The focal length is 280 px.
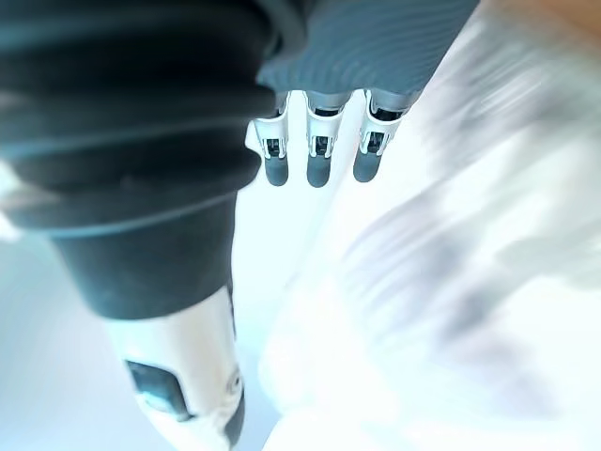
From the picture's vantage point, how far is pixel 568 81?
0.192 metres

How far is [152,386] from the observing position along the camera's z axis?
0.073 m

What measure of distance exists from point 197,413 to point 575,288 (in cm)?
26.4

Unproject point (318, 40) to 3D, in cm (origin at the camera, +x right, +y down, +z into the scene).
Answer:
(0.6, -4.7, 6.9)

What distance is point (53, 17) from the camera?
1.45 inches

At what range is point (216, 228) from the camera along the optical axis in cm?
6.5

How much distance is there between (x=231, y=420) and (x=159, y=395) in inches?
1.33

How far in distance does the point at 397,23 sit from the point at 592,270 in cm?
24.2

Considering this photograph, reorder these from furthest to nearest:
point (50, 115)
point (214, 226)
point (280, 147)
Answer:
point (280, 147) → point (214, 226) → point (50, 115)

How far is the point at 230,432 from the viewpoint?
0.098m

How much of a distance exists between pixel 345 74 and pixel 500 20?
0.212 meters

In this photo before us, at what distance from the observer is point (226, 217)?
0.067 meters

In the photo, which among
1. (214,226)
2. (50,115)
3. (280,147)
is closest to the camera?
(50,115)

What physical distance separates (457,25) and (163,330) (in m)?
0.105

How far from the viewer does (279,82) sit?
87 mm

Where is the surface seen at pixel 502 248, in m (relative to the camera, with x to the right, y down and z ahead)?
(0.168, 0.010, 0.227)

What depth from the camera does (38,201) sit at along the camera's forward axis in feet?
0.159

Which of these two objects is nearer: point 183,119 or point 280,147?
point 183,119

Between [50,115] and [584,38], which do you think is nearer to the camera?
[50,115]

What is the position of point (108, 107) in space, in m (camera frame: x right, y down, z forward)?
(-0.029, -0.020, 0.044)

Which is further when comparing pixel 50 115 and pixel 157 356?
pixel 157 356

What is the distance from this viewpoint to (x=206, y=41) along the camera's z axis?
0.153 feet
